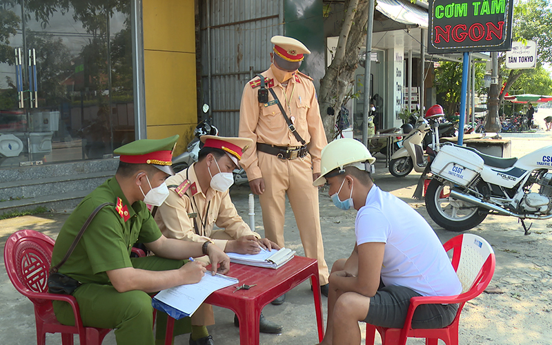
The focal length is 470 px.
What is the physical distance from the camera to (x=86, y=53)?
7840 mm

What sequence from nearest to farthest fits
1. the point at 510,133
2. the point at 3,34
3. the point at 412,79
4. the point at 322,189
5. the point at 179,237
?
the point at 179,237 → the point at 3,34 → the point at 322,189 → the point at 412,79 → the point at 510,133

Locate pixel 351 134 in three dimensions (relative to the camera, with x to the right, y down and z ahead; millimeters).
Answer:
(1308, -657, 8211)

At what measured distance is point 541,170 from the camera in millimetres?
5398

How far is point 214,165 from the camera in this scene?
302 centimetres

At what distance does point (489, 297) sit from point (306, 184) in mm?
1771

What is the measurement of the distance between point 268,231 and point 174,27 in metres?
6.00

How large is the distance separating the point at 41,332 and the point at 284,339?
151 cm

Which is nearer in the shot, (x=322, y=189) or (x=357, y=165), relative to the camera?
(x=357, y=165)

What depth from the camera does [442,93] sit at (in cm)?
2312

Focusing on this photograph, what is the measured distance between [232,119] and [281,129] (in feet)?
16.5

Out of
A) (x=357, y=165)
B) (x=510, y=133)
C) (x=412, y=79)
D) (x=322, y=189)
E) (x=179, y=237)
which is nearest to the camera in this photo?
(x=357, y=165)

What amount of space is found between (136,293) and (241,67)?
22.1ft

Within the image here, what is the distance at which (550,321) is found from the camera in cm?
344

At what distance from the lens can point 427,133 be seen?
388 inches

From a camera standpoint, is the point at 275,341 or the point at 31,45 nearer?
the point at 275,341

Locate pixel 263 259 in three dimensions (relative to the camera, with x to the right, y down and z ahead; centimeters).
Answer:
(-7, 48, 262)

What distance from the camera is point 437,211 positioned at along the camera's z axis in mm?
5832

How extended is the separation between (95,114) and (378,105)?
29.7ft

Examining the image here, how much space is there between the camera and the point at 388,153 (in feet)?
34.4

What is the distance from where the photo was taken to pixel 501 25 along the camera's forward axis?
20.1 feet

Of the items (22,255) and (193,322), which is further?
(193,322)

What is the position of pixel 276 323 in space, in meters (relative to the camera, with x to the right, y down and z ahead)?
(0.00, 1.08, 3.38)
